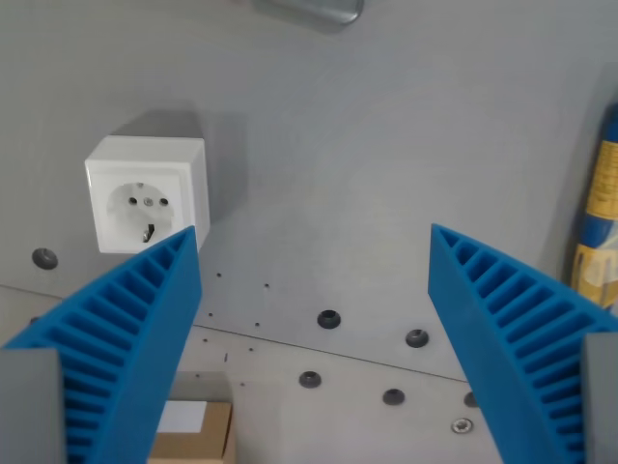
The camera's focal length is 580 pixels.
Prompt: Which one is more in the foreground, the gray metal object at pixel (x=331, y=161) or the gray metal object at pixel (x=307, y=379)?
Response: the gray metal object at pixel (x=331, y=161)

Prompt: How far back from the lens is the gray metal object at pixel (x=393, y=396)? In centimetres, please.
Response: around 47.9 cm

